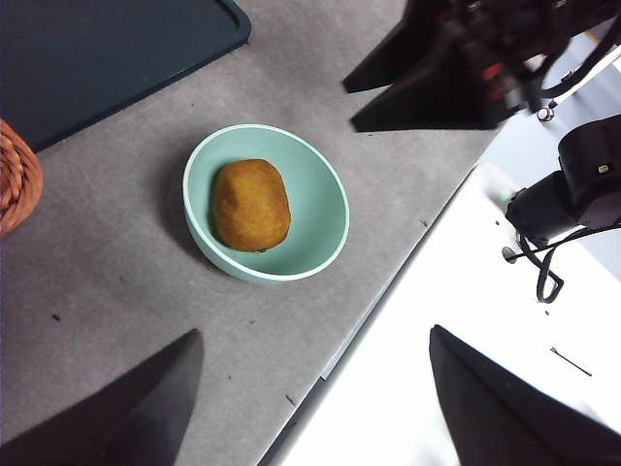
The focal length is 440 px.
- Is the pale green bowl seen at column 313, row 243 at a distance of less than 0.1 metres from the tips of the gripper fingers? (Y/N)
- N
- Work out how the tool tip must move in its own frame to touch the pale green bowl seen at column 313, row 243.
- 4 millimetres to the left; 54 millimetres down; 209 millimetres forward
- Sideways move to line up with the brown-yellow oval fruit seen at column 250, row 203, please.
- 48 millimetres to the left
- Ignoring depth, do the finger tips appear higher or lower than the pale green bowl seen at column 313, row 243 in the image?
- lower
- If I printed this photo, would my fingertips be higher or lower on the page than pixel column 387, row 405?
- higher
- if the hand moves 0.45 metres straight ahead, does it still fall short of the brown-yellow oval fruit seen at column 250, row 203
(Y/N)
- N
